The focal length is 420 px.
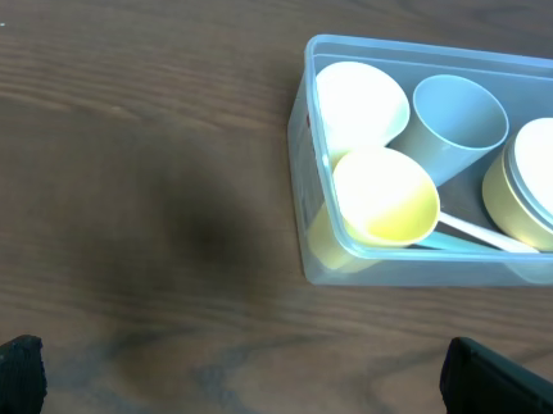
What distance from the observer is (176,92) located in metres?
0.398

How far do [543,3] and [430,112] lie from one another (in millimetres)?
409

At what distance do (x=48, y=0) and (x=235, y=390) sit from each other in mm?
420

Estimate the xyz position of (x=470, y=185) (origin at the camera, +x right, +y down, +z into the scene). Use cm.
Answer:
(19.0, -2.1, 42.6)

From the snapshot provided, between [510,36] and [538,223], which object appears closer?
[538,223]

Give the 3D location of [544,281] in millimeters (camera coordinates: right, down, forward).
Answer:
(223, 62, 363)

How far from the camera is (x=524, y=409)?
2.78 inches

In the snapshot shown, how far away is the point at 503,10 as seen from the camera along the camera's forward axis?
0.590 m

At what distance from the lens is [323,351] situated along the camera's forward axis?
1.039 ft

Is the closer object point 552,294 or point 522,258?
point 522,258

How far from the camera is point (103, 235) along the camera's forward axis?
1.040ft

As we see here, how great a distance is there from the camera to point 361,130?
0.330 meters

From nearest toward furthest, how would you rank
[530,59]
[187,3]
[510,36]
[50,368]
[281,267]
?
1. [50,368]
2. [281,267]
3. [530,59]
4. [187,3]
5. [510,36]

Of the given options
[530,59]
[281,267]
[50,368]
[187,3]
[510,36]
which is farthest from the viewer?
[510,36]

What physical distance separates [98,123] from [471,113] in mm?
320

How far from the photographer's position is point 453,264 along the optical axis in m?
0.278

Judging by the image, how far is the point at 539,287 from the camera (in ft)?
1.280

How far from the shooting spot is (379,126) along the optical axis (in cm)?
33.2

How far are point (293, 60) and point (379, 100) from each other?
15.0 centimetres

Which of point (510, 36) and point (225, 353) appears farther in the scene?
point (510, 36)

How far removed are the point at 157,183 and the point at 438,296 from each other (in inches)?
10.04

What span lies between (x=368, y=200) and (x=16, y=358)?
26.6 centimetres

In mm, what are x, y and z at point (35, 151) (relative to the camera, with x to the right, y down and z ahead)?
(-201, -46, 336)
